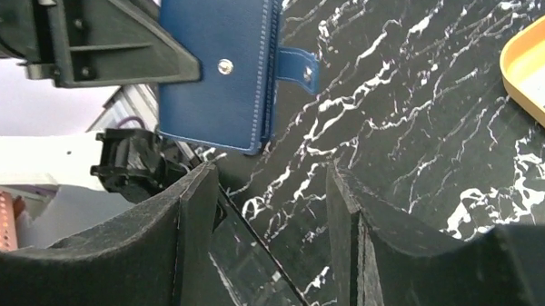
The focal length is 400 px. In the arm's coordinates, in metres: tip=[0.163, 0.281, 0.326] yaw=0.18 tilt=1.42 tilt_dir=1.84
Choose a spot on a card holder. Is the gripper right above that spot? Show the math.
Card holder: pixel (221, 11)
Going straight down, the gripper lands at: (438, 277)
Gap right in the picture ≈ -0.041 m
Gap up in the picture ≈ 0.113 m
Picture right, in the arm's axes = (cos(yaw), sin(yaw)) = (cos(0.18), sin(0.18)) = (0.984, 0.179)
Picture up, in the arm's axes = (-sin(yaw), cos(yaw)) = (-0.179, 0.984)
Move = gap right · picture right + gap up · picture up = -0.041 · (0.984, 0.179) + 0.113 · (-0.179, 0.984) = (-0.061, 0.104) m
New position = tip + move = (0.163, 0.281) + (-0.061, 0.104) = (0.102, 0.385) m
Distance to move = √((-0.061)² + 0.104²) = 0.121 m
Lined up (within 0.02 m)? 0.121 ≥ 0.02, so no
